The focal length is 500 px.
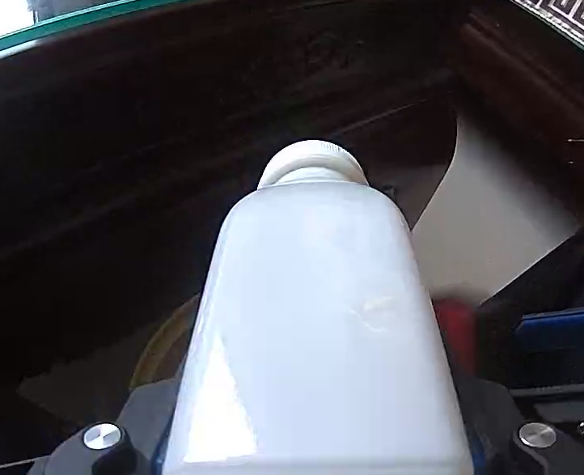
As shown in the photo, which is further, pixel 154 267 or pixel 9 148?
pixel 154 267

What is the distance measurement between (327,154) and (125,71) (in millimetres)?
118

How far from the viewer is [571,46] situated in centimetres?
68.3

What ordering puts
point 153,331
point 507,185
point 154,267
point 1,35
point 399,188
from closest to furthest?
point 1,35, point 154,267, point 153,331, point 399,188, point 507,185

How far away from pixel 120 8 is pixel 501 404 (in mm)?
200

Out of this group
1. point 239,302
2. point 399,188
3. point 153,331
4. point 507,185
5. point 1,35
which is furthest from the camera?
point 507,185

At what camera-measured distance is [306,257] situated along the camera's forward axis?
4.07 inches

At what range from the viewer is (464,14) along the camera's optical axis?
0.397m

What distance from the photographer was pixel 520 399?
162 millimetres

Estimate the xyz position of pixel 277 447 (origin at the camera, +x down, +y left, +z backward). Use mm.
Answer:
(31, 2, -70)

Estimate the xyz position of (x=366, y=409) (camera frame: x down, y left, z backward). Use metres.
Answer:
(0.027, -0.011, -0.075)

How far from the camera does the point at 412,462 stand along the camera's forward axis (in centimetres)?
6.8

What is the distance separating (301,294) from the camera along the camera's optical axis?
3.71 inches

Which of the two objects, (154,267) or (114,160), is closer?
(114,160)

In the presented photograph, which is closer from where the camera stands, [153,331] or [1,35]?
[1,35]

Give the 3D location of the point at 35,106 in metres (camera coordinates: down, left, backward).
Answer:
(-0.058, 0.117, -0.198)

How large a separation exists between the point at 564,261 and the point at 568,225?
686 millimetres

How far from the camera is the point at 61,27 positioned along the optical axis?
174mm

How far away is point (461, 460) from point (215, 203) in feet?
0.976

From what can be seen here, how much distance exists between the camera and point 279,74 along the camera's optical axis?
1.005 feet

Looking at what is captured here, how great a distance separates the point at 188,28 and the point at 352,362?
0.191 m

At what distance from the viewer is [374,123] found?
42.3cm

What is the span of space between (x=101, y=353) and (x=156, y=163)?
0.161 metres
